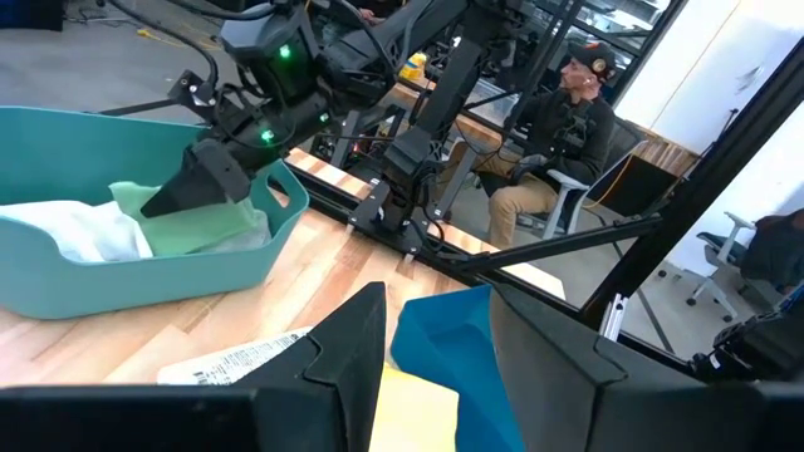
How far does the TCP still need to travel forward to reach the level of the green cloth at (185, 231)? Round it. about 0.29 metres
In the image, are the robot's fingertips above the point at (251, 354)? yes
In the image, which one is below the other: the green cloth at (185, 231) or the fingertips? the fingertips
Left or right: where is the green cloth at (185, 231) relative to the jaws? left
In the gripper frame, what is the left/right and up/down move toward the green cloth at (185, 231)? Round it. left: 0.23 metres, down: 0.09 metres
